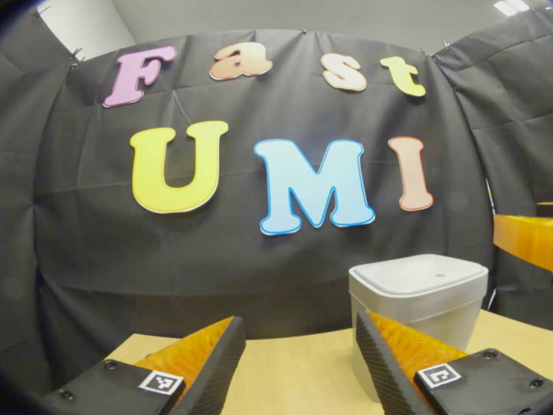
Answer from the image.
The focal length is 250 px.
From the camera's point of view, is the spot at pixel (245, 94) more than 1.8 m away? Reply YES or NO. NO
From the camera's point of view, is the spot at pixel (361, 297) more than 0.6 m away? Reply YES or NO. NO
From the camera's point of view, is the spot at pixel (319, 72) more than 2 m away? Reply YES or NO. NO
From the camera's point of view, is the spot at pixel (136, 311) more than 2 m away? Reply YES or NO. NO
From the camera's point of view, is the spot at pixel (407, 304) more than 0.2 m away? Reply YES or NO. YES
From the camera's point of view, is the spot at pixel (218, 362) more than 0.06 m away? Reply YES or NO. YES
